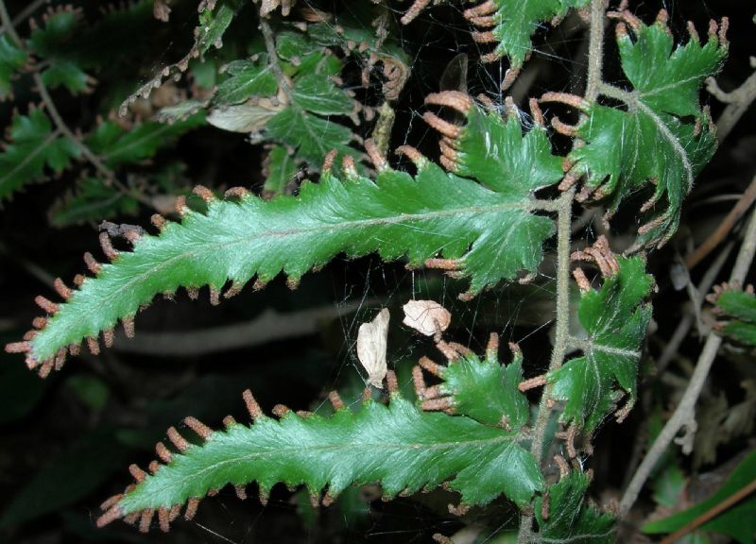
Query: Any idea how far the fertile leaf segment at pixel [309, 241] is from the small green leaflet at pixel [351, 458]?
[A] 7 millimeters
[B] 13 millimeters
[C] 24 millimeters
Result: C
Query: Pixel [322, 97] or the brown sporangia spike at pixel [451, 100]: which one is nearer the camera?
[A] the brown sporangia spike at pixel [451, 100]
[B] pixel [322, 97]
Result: A
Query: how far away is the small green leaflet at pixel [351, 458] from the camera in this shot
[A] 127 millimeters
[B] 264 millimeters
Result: A
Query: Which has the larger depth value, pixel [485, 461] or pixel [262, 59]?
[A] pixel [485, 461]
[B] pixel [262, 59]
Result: B
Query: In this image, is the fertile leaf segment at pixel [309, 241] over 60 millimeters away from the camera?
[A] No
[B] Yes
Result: B
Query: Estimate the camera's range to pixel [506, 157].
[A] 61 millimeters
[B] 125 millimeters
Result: B
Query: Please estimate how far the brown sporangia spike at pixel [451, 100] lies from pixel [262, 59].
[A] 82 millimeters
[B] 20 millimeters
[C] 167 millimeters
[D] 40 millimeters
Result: D
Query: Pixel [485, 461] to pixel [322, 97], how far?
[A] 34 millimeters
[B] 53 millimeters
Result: B
